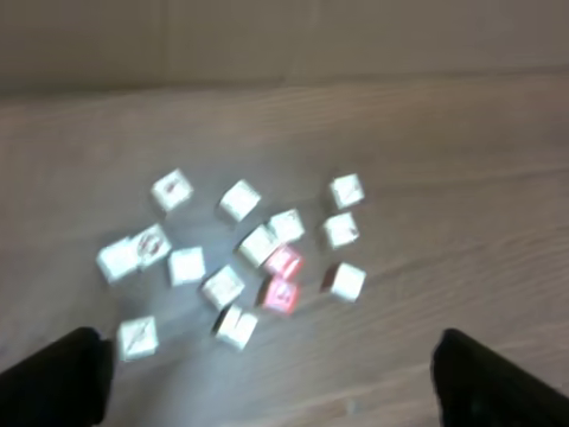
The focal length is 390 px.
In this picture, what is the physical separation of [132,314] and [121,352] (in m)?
0.040

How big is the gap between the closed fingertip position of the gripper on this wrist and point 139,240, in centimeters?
30.4

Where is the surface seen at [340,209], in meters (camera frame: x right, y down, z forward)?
(0.067, -0.005, 0.477)

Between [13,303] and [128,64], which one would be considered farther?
[128,64]

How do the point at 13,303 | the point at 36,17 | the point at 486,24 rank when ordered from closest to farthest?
the point at 36,17 < the point at 13,303 < the point at 486,24

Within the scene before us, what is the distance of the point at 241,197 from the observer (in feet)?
1.350

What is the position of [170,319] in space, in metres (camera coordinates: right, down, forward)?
(-0.117, 0.108, 0.386)

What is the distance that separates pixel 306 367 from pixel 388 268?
15.4 centimetres

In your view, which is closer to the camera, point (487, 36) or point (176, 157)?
point (176, 157)

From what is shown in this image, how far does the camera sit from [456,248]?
514 mm

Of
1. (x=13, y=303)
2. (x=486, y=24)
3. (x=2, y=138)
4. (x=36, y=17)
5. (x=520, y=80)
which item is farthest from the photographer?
(x=520, y=80)

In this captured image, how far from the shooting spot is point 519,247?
544 millimetres

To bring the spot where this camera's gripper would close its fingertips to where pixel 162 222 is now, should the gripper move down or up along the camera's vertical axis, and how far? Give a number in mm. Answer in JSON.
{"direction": "up", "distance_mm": 24}

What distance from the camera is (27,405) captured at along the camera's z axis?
0.223ft

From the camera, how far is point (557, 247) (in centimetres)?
56.4

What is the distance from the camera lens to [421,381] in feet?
1.478

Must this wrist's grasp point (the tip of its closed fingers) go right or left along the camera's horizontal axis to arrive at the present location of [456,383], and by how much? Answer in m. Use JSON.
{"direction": "right", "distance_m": 0.043}

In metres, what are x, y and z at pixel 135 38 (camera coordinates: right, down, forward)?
(-0.140, -0.164, 0.352)

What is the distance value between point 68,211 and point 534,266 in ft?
1.933

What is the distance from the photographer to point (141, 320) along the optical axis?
35.1 cm

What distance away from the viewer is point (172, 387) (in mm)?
371

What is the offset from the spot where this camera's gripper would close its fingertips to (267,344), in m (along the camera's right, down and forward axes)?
(-0.012, 0.105, 0.314)

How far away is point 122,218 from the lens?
15.65 inches

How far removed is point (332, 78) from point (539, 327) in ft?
1.391

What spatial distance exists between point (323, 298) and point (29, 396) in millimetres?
389

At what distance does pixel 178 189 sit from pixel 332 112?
0.236 meters

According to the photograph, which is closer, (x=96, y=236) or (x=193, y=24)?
(x=193, y=24)
